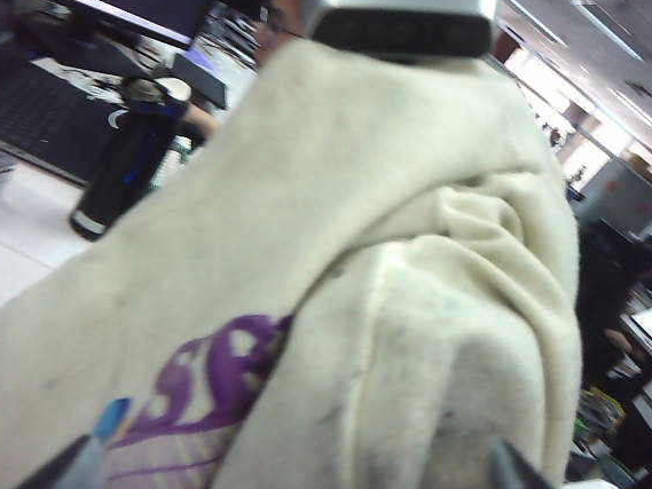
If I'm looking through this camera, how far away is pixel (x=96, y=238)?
About 0.763m

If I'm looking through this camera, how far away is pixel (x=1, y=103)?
About 0.882m

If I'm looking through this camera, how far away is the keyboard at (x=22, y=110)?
About 0.904m

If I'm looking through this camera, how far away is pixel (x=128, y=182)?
About 0.737m

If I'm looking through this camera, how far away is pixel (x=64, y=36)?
About 1.359m

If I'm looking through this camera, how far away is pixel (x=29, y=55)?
About 1.134m

